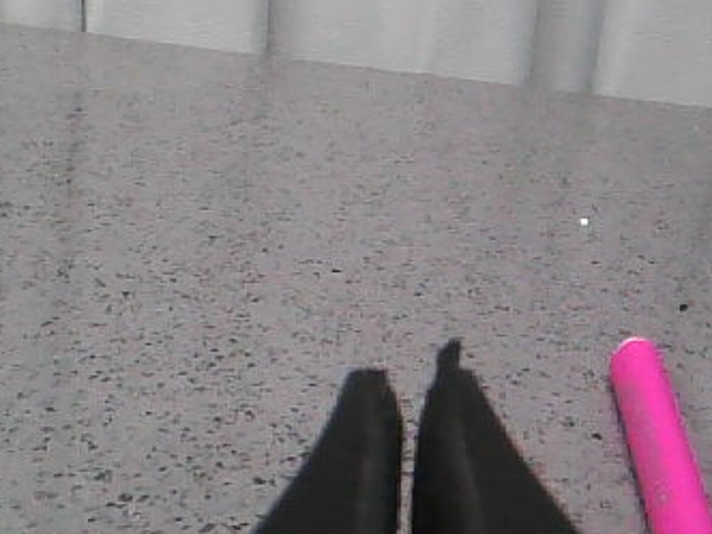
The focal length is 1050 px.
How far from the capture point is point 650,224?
0.452 meters

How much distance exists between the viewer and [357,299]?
1.186ft

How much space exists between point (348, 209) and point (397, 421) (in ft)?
1.090

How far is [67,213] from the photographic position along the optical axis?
1.306 feet

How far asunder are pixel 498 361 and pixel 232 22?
345 millimetres

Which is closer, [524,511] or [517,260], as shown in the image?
[524,511]

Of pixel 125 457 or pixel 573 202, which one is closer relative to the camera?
pixel 125 457

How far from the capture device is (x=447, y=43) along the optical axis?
61.3 centimetres

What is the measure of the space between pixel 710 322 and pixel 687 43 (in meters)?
0.293

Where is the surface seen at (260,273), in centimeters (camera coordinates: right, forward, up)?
(-3.3, 37.1, -0.2)

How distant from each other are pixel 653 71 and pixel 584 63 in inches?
1.64

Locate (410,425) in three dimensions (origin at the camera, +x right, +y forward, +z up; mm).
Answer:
(15, 290, -42)

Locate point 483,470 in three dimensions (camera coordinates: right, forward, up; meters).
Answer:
(0.011, 0.091, -0.017)

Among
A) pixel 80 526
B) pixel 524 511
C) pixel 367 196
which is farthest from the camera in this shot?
pixel 367 196

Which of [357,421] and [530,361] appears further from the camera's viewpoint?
[530,361]

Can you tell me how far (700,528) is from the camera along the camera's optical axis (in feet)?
0.828

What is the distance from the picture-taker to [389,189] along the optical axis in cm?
45.5

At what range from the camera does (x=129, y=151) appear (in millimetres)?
461

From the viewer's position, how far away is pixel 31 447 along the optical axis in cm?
27.6

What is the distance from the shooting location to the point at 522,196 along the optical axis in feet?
1.523

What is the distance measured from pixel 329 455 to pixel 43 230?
0.311 meters

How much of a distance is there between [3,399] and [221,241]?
0.378 ft

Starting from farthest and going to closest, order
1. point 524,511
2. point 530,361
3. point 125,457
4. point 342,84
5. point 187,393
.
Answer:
point 342,84 → point 530,361 → point 187,393 → point 125,457 → point 524,511
